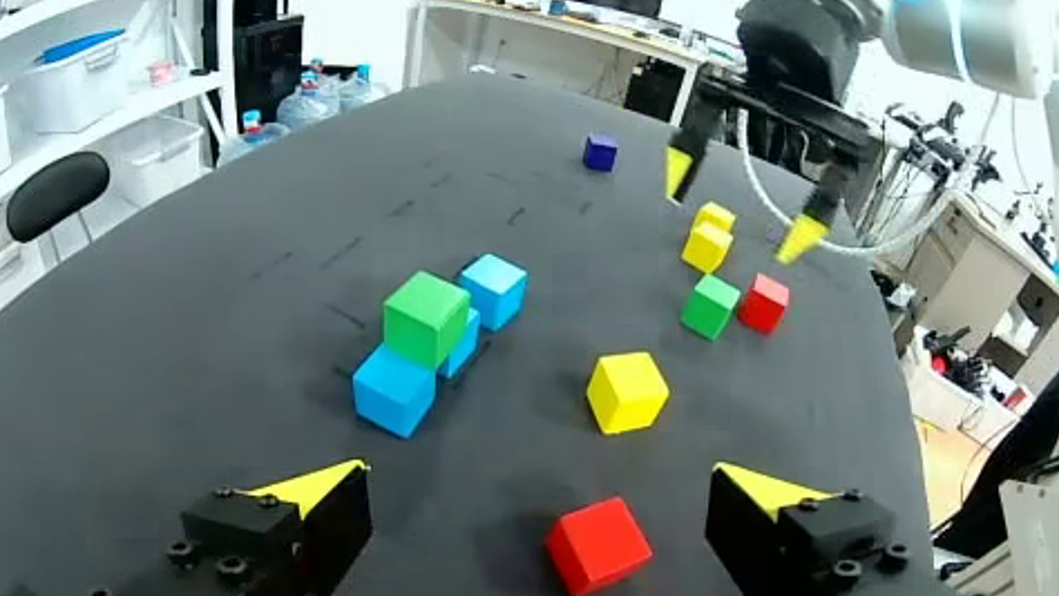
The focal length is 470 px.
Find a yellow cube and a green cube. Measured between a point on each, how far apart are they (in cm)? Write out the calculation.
Yellow cube: pixel (628, 389), depth ≈ 23.1 cm
Green cube: pixel (423, 315), depth ≈ 20.7 cm
Offset across the image ≈ 10.4 cm
Depth offset = 23.1 - 20.7 = 2.4 cm
Distance = √(offset across the image² + depth offset²) = √(10.4² + 2.4²) = 10.7 cm
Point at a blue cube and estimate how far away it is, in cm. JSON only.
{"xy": [394, 389], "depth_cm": 20.7}
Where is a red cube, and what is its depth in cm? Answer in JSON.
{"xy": [597, 543], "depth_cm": 16.6}
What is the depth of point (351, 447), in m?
0.209
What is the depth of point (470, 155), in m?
0.485
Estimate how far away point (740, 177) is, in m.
0.602
